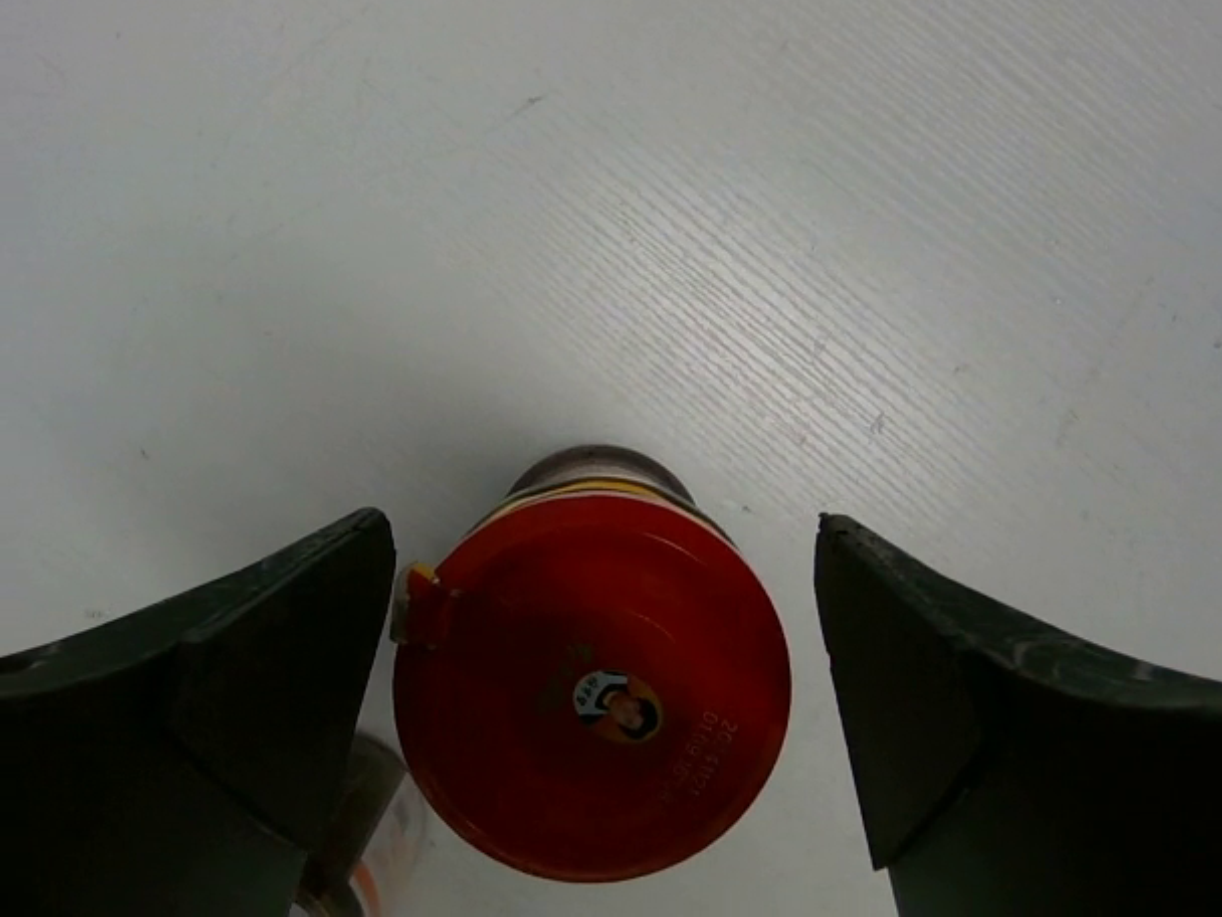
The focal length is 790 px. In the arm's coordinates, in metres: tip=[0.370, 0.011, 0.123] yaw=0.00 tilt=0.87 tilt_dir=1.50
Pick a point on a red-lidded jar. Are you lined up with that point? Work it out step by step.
Red-lidded jar: at (593, 706)
Where the gripper would land if it went straight down: (599, 530)
Gap right in the picture ≈ -0.002 m
Gap up in the picture ≈ -0.026 m
Picture right, in the arm's axes = (cos(yaw), sin(yaw)) = (cos(0.00), sin(0.00)) = (1.000, 0.000)
Picture up, in the arm's axes = (-sin(yaw), cos(yaw)) = (0.000, 1.000)
Move = gap right × picture right + gap up × picture up = -0.002 × (1.000, 0.000) + (-0.026) × (0.000, 1.000) = (-0.002, -0.026) m
Target = tip + move = (0.370, 0.011) + (-0.002, -0.026) = (0.368, -0.015) m
Length of the move = √((-0.002)² + (-0.026)²) = 0.026 m
Lined up (within 0.02 m)? 0.026 ≥ 0.02, so no
